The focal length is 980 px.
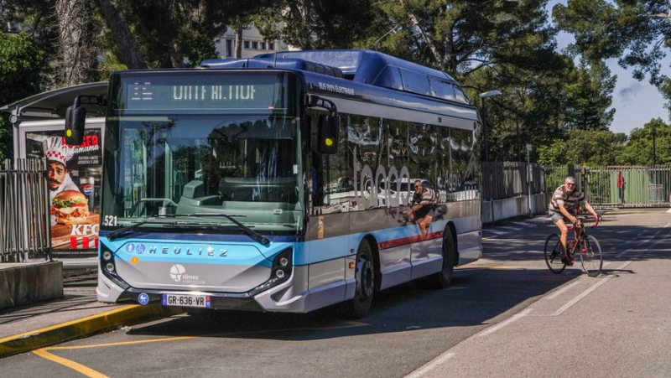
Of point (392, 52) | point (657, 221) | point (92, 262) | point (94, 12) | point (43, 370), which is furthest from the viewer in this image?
point (392, 52)

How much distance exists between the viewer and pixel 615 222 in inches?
1564

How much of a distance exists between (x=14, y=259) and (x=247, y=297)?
15.2 feet

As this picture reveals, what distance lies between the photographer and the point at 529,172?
4547 cm

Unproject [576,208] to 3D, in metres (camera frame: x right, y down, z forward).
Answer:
(4.37, 0.35, 17.75)

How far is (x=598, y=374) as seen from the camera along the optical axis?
27.3 feet

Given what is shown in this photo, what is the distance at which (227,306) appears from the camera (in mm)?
10219

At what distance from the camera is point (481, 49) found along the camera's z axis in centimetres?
4903

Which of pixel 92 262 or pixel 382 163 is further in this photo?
pixel 92 262

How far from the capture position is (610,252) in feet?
78.1

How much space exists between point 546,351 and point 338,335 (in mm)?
2417

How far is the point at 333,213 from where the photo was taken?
36.5 ft

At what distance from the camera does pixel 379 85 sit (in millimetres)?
13508

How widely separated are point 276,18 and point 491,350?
26.0 m

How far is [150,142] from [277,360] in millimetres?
2926

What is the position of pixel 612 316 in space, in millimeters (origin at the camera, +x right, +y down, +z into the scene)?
(3395, 1562, 11992)

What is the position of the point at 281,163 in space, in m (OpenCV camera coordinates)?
(-0.57, -0.27, 10.32)

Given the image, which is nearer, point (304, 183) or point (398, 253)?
point (304, 183)

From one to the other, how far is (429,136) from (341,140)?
3.51 meters

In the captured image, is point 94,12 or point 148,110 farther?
point 94,12

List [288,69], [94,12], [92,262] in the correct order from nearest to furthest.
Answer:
[288,69], [92,262], [94,12]

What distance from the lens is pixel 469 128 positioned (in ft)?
56.4

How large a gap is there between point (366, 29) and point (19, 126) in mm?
14032
